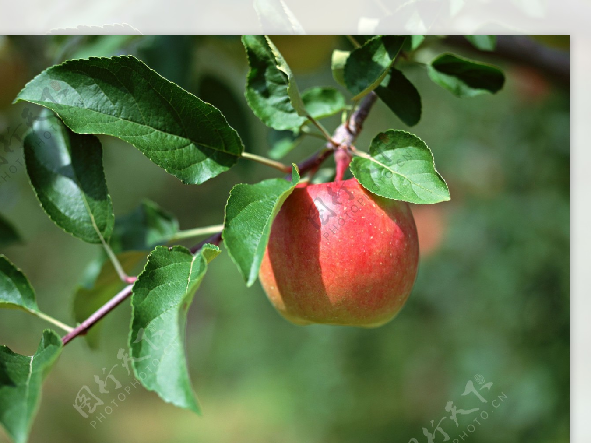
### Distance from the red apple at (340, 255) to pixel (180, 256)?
7.1 cm

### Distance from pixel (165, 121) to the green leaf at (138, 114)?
1.2 cm

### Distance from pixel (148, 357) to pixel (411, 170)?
13.9 cm

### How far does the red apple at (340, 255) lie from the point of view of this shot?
37.3 cm

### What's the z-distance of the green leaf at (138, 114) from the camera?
37.4 cm

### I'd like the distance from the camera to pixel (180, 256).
36.5 cm

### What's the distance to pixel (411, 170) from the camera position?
36.6 cm

